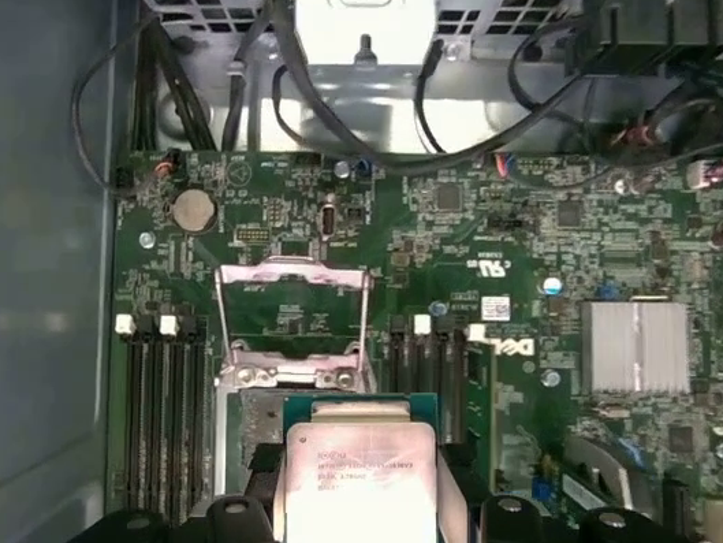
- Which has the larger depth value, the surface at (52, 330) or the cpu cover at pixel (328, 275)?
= cpu cover at pixel (328, 275)
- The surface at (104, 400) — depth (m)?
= 0.251
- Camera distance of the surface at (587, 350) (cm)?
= 25.7
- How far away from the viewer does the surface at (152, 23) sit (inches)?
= 10.1
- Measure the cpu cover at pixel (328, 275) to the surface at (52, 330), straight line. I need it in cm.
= 11.6
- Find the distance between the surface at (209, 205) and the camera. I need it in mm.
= 254
